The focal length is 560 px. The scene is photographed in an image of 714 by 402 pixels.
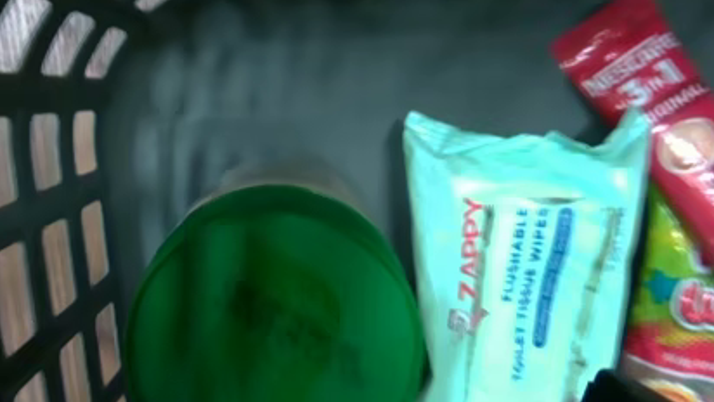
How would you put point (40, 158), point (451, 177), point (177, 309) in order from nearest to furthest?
point (177, 309), point (40, 158), point (451, 177)

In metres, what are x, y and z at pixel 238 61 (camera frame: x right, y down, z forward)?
(-0.041, -0.048, 0.190)

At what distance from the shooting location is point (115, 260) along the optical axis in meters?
0.186

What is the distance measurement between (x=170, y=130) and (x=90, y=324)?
0.070 meters

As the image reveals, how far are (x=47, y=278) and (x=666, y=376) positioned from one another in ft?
0.678

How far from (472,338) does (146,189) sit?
123mm

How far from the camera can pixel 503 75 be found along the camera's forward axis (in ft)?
0.655

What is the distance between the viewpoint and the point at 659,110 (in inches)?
7.62

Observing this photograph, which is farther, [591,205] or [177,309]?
[591,205]

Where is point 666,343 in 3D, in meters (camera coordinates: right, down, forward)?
(0.107, 0.050, 0.207)

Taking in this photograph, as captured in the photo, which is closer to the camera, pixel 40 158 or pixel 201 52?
pixel 40 158

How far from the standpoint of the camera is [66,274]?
0.155m

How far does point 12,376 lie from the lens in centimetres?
12.6

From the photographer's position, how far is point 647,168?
0.195 meters

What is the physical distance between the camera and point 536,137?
0.607 ft

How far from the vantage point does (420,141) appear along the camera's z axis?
18.3cm

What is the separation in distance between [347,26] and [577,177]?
0.089 metres

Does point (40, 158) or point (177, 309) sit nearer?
point (177, 309)

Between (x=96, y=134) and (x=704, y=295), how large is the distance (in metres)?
0.210

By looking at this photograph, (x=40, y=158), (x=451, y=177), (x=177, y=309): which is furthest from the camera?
(x=451, y=177)

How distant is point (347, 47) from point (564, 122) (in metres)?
0.080

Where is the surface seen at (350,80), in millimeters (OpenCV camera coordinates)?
(-3, -41, 195)

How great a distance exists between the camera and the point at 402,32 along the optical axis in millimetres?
193
